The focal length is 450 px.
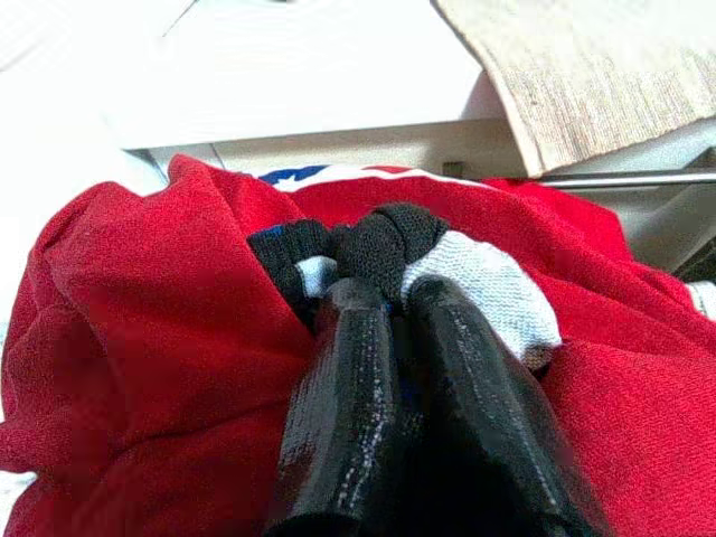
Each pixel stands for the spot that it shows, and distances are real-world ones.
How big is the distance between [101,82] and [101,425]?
1.132 ft

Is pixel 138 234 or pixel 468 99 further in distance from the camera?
pixel 468 99

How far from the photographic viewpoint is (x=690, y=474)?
78mm

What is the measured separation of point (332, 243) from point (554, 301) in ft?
0.202

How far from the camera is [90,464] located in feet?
0.340

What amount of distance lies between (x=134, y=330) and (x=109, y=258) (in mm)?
18

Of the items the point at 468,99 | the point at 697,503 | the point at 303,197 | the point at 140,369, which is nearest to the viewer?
the point at 697,503

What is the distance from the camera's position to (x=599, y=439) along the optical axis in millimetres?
80

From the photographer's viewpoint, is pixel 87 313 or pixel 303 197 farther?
pixel 303 197

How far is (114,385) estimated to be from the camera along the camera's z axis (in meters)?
0.108

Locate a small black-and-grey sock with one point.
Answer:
[448,275]

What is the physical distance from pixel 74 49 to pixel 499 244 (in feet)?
1.157

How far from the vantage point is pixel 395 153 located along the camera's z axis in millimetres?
367

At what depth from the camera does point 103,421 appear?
4.14 inches

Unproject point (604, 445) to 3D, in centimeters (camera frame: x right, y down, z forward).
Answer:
(4.3, 3.2, 7.9)

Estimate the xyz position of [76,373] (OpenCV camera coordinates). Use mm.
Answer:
(-70, 27, 112)

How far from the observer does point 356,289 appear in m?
0.088

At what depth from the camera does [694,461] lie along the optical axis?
0.261 feet
